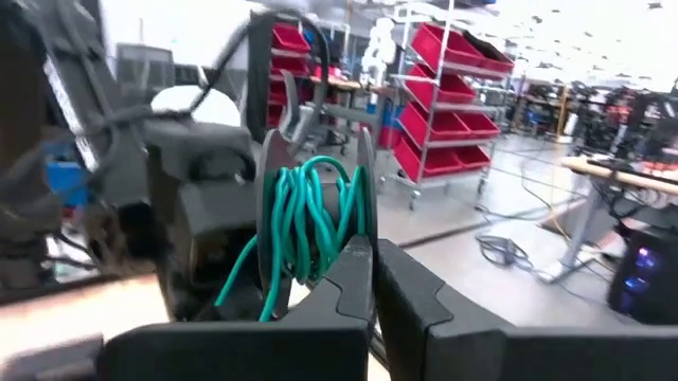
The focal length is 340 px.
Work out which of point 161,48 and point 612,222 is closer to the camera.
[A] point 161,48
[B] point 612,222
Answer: B
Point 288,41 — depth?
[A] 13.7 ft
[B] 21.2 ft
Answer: A
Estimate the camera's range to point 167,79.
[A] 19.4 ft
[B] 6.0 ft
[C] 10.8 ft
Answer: C
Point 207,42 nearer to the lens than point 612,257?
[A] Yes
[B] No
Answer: B
